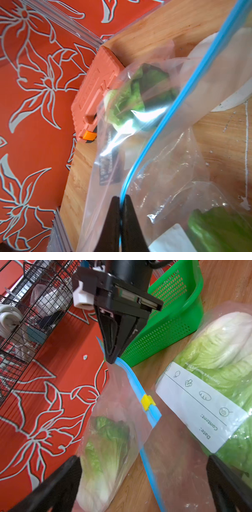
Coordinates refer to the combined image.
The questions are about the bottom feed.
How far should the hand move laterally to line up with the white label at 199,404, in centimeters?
6 centimeters to the right to line up with the white label at 199,404.
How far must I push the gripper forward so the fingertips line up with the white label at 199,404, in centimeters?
7 centimeters ahead.
